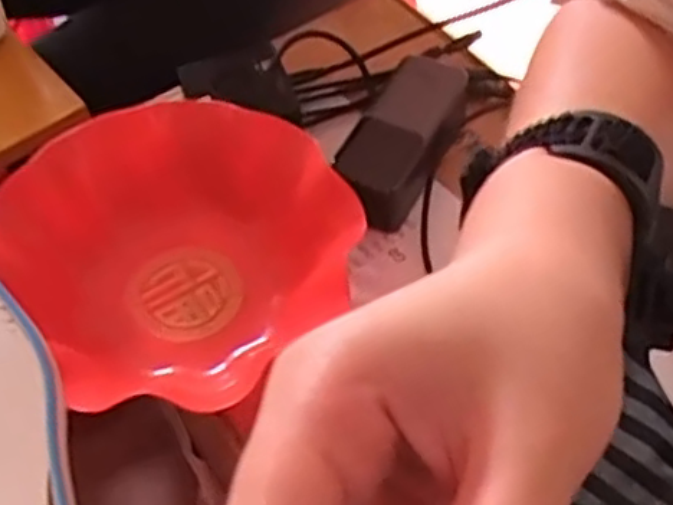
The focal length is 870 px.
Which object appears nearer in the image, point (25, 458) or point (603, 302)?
point (603, 302)

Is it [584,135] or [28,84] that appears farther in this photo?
[28,84]

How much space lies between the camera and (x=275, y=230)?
0.607 m

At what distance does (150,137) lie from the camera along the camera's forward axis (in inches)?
23.86

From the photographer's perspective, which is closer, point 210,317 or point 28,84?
point 210,317

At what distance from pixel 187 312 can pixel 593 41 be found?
0.348 metres

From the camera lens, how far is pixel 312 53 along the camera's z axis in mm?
684

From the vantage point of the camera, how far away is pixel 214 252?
61.1cm

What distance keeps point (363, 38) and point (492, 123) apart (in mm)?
155

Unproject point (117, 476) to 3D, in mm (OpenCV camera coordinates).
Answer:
(-244, 251, 988)

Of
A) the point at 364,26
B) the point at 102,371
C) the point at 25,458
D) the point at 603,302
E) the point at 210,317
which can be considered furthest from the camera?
the point at 364,26

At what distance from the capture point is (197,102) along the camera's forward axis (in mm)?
610

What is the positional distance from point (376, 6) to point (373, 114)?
184 mm

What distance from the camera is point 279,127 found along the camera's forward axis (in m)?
0.606

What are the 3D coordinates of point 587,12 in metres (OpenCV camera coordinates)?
(0.100, -0.096, 0.342)

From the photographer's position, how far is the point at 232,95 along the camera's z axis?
62.9cm

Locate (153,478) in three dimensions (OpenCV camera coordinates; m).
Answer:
(-0.209, 0.258, 1.009)

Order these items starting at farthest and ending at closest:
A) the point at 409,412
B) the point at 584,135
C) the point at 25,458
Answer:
the point at 25,458
the point at 584,135
the point at 409,412

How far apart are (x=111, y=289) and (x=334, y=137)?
209 mm

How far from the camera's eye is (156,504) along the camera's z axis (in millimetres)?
1009

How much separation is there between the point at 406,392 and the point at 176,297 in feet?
1.498

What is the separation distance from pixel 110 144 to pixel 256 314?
0.499 feet

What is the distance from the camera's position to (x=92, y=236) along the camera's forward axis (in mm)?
593
